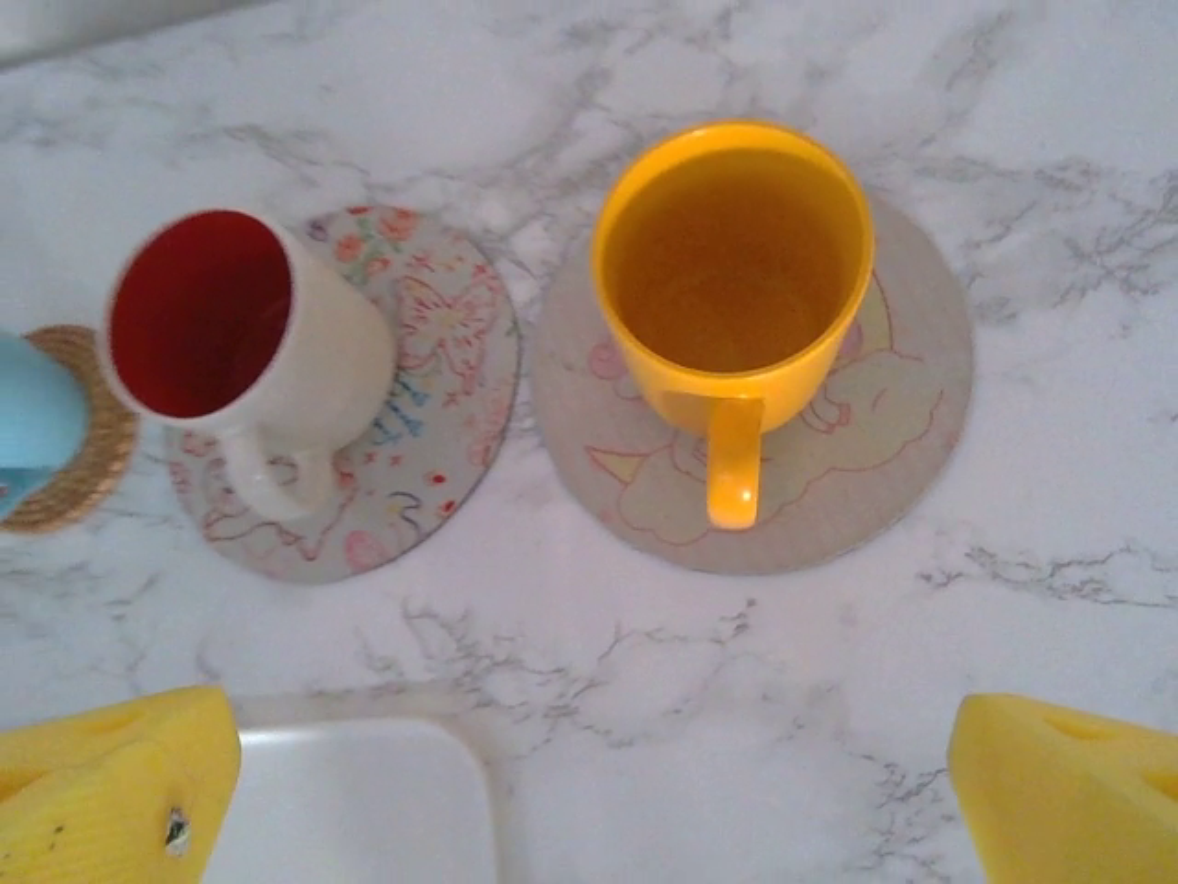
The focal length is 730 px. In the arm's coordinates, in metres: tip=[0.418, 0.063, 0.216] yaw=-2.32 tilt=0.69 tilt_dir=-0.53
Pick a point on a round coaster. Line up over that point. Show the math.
Round coaster: pixel (902, 426)
Where the gripper would land: (689, 661)
Offset right in the image ≈ 0.086 m
Offset up in the image ≈ 0.090 m
Image right, in the arm's axes = (cos(yaw), sin(yaw)) = (cos(-2.32), sin(-2.32)) = (-0.681, -0.732)
Image up, in the arm's axes = (-sin(yaw), cos(yaw)) = (0.732, -0.681)
Move = offset right × image right + offset up × image up = 0.086 × (-0.681, -0.732) + 0.090 × (0.732, -0.681) = (0.007, -0.124) m
New position = tip + move = (0.418, 0.063) + (0.007, -0.124) = (0.425, -0.061) m
Length of the move = √(0.007² + (-0.124)²) = 0.124 m
Lined up to begin with (within 0.02 m)? 0.124 ≥ 0.02, so no
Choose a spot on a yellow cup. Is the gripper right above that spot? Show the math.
Yellow cup: pixel (737, 277)
Where the gripper would land: (689, 661)
Offset right in the image ≈ 0.025 m
Offset up in the image ≈ 0.155 m
Image right, in the arm's axes = (cos(yaw), sin(yaw)) = (cos(-2.32), sin(-2.32)) = (-0.681, -0.732)
Image up, in the arm's axes = (-sin(yaw), cos(yaw)) = (0.732, -0.681)
Move = offset right × image right + offset up × image up = 0.025 × (-0.681, -0.732) + 0.155 × (0.732, -0.681) = (0.096, -0.124) m
New position = tip + move = (0.418, 0.063) + (0.096, -0.124) = (0.514, -0.061) m
Length of the move = √(0.096² + (-0.124)²) = 0.157 m
Lined up (within 0.02 m)? 0.157 ≥ 0.02, so no
